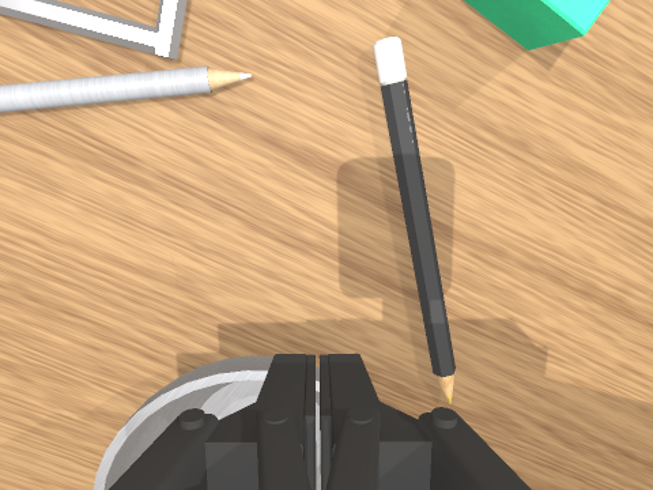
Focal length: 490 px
How far into the scene is the pencil at x=415, y=207, counting from the camera, in mm?
As far as I can tell, the pencil at x=415, y=207 is 161 millimetres from the camera.
Please tell me the depth of the pen at x=85, y=90 as seen from the camera. I need it in mm.
From the viewpoint of this photo, the pen at x=85, y=90 is 143 millimetres away.
please estimate depth for the hex key at x=104, y=23
I need it in mm.
Looking through the camera, the hex key at x=104, y=23 is about 140 millimetres away.
Has the spot at x=166, y=346 got more than 100 millimetres of space between it and the camera?
yes
If I'm looking through this camera, how far away is the spot at x=470, y=267, in mm?
The spot at x=470, y=267 sits 177 millimetres from the camera.
Distance, the pen at x=85, y=90 to the hex key at x=104, y=23, in mm?
A string stretched from the pen at x=85, y=90 to the hex key at x=104, y=23 would measure 20 millimetres.
